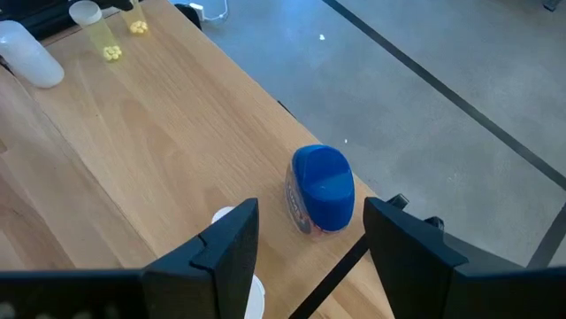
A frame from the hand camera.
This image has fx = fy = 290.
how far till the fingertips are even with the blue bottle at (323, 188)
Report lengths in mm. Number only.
87
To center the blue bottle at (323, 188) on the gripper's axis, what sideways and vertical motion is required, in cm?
1.4 to the right, 3.4 down
